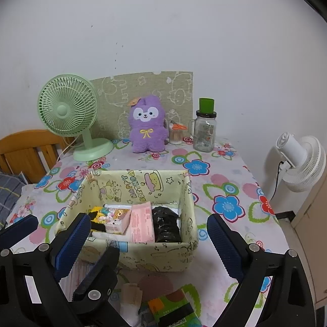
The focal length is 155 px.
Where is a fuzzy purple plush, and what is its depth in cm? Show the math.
Position in the image: (148, 125)
Endpoints: (129, 125), (164, 122)
Span in pixels = sqrt((164 - 129)^2 + (125 - 122)^2) = 35 px
Real span ≈ 12.5 cm
Depth = focal length * real span / span in pixels = 155 * 12.5 / 35 = 55.4 cm
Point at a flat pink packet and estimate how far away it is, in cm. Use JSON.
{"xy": [141, 222], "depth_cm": 25.6}
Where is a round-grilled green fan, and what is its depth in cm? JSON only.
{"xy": [69, 113], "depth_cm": 39.9}
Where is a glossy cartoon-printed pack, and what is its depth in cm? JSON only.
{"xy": [112, 220], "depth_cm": 24.0}
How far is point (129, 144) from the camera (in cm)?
62.6
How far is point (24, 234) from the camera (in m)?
0.11
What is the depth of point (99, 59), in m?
0.48
